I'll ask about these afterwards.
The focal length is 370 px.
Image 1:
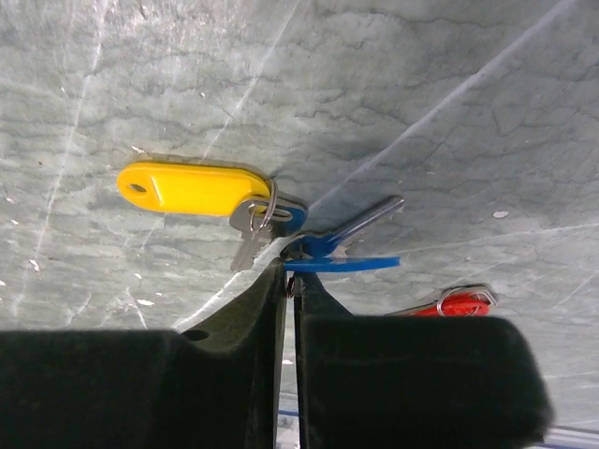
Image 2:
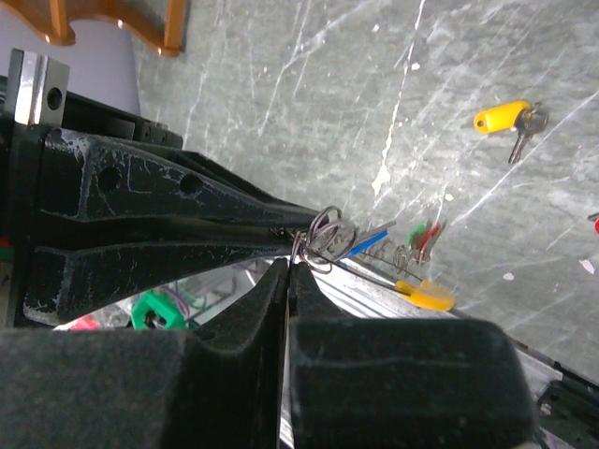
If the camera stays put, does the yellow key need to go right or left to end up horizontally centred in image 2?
left
